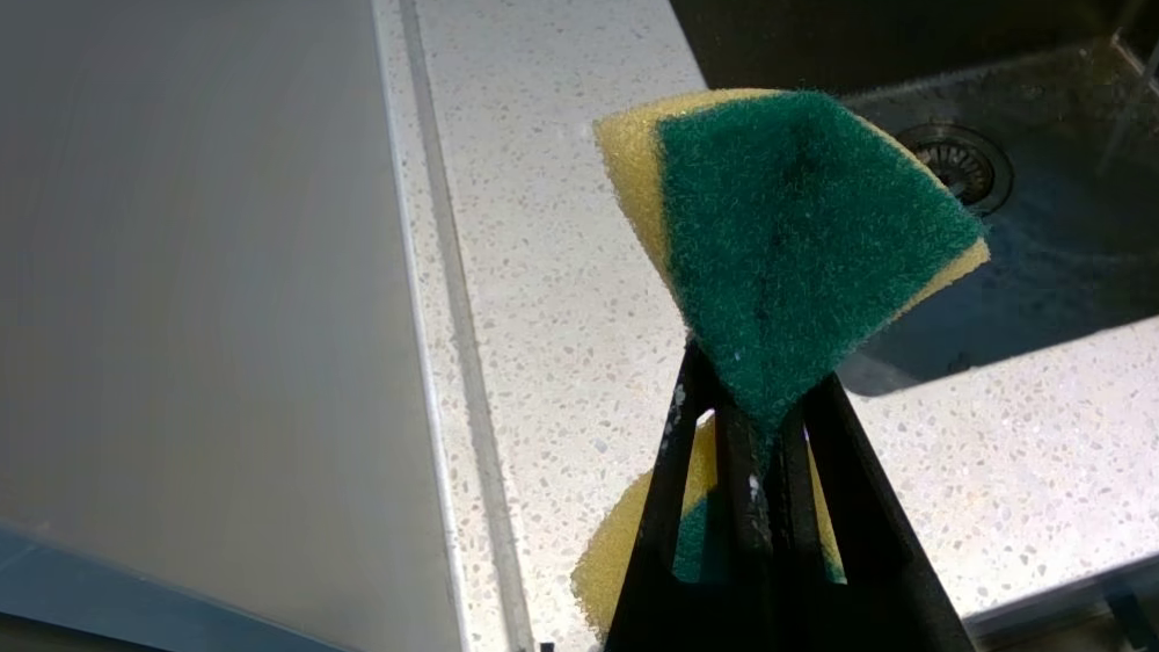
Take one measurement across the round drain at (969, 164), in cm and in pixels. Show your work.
Actual size ≈ 10.5 cm
Opposite edges: (928, 124), (1005, 200)
Size in pixels = √((1005 - 928)² + (200 - 124)²) = 108 px
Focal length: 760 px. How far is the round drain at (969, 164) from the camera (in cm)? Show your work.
Distance = focal length · actual size / size in pixels = 760 · 10.5 / 108 = 73.9 cm
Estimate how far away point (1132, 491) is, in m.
0.311
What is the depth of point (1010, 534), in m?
0.304
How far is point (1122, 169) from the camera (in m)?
0.689
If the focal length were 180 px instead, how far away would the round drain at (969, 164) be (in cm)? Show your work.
Distance = focal length · actual size / size in pixels = 180 · 10.5 / 108 = 17.5 cm
